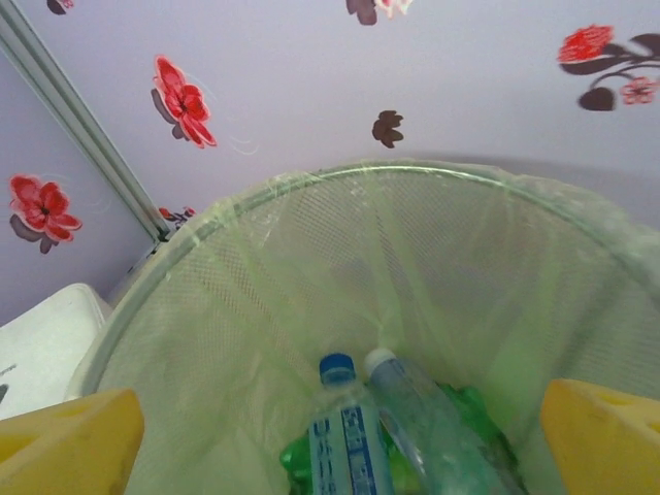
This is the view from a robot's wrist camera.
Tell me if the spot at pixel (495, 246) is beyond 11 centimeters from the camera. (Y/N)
Y

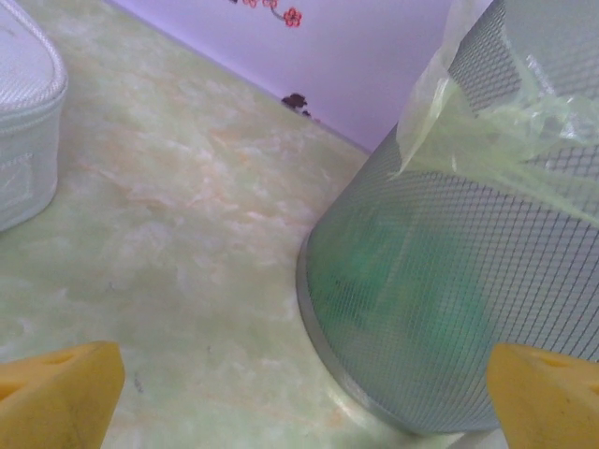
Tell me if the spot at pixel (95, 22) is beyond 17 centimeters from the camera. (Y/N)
Y

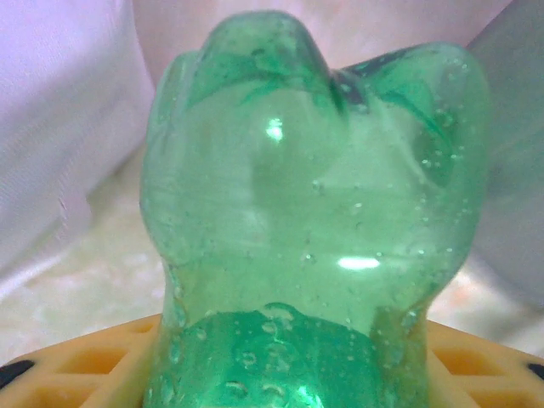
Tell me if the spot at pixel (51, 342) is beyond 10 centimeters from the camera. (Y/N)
Y

